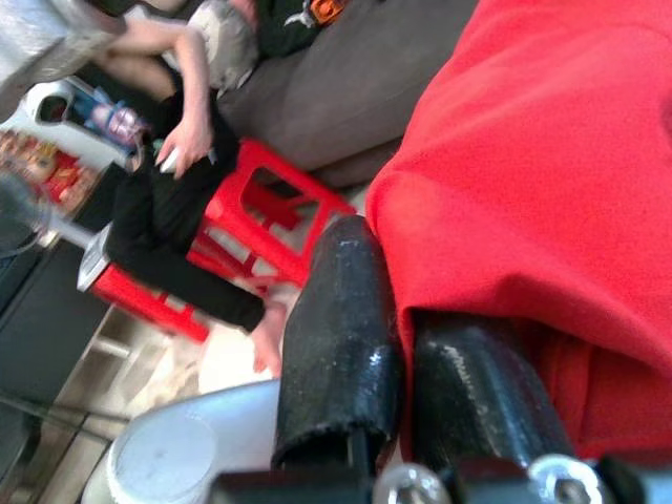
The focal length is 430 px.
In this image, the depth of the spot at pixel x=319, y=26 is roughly 100.2 cm.
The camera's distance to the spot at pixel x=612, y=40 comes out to 9.0 cm.
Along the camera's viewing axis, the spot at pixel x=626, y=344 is 5.8 cm out.
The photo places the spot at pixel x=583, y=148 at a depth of 7.0 cm.
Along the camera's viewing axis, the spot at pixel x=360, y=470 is 5.7 cm out.
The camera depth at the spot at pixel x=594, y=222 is 6.5 cm.
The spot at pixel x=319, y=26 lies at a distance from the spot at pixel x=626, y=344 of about 108.5 cm.
